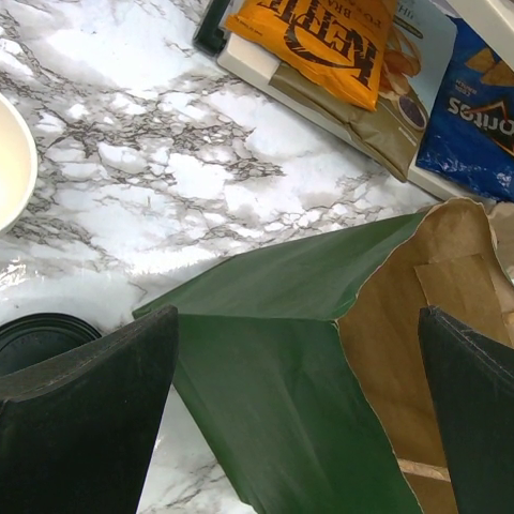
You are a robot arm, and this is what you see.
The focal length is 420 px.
Tell me how far into the scene the orange chip bag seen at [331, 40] sits, measured from the camera. The orange chip bag is at a depth of 41.7 cm.
left or right to line up w/ the lid seen at [31, 339]? To reach the lid seen at [31, 339], the hand has to go left.
Which way should I jog the tool to line it up with the orange chip bag, left or right? To reach the orange chip bag, the hand has to go right.
